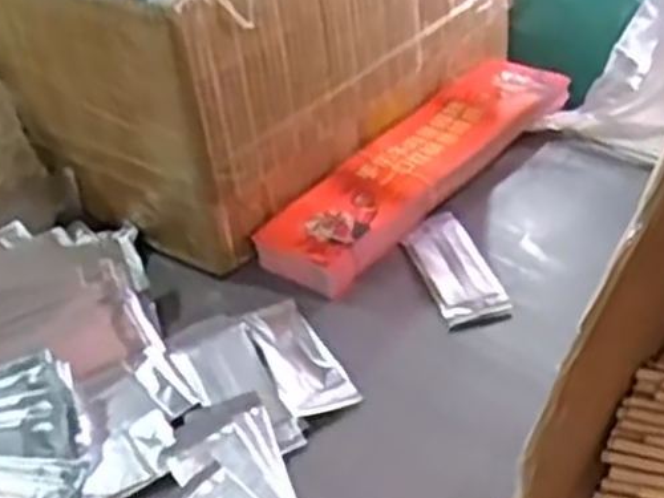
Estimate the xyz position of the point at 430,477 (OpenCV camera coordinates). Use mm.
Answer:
(60, 139, 592)

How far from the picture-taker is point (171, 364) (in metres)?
0.68

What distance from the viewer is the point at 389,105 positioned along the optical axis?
0.86 metres

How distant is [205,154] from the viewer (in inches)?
27.71

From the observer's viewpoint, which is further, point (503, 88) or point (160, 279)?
point (503, 88)

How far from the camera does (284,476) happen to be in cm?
59.4

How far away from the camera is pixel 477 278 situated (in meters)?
0.73

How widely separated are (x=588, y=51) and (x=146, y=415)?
67.3cm

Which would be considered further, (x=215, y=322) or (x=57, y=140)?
(x=57, y=140)

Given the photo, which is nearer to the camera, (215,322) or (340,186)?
(215,322)

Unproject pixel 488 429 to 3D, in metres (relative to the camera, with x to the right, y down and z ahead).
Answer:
(0.099, 0.114, 0.617)

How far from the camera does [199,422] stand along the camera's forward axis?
0.63 meters

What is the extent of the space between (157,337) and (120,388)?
0.144 feet

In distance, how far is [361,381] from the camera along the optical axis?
2.152ft

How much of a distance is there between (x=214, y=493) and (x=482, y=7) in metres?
0.52

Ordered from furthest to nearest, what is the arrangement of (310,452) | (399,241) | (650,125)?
1. (650,125)
2. (399,241)
3. (310,452)

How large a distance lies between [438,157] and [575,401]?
36.7cm

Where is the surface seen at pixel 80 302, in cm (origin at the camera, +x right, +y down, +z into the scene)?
(-16.9, 3.6, 68.0)

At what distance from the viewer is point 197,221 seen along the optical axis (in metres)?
0.74

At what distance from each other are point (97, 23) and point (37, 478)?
11.66 inches

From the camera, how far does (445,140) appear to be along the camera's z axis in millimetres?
842

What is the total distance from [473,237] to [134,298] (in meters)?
0.27

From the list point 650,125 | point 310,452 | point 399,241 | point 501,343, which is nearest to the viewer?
point 310,452
